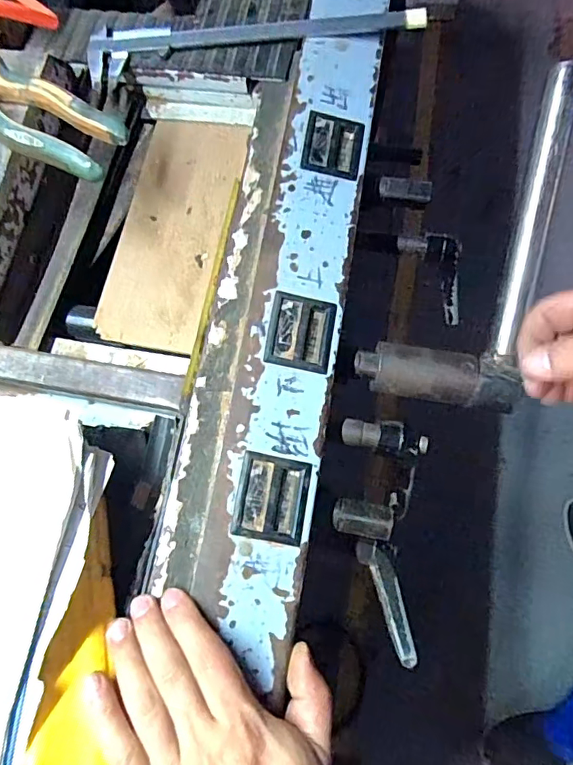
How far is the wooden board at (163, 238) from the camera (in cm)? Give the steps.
Edges: (203, 123), (141, 348)
Actual span ≈ 20.6 cm
Span in pixels = √((203 - 141)² + (348 - 123)²) = 233 px
Focal length ≈ 510 px
Distance = focal length · actual span / span in pixels = 510 · 20.6 / 233 = 45.1 cm
